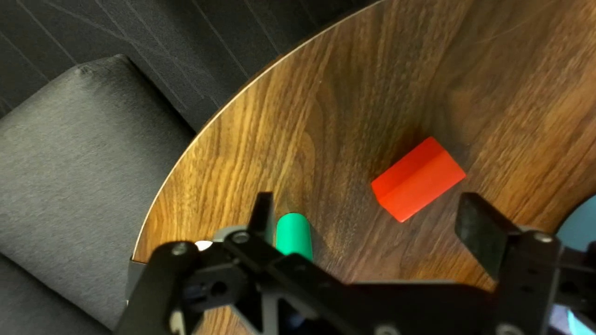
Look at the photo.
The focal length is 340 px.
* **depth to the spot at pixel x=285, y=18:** 45 inches
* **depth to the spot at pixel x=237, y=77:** 49 inches
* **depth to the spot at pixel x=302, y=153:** 10 inches
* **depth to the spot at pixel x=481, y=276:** 13 inches
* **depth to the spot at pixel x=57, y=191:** 38 inches
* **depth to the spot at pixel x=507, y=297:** 3 inches
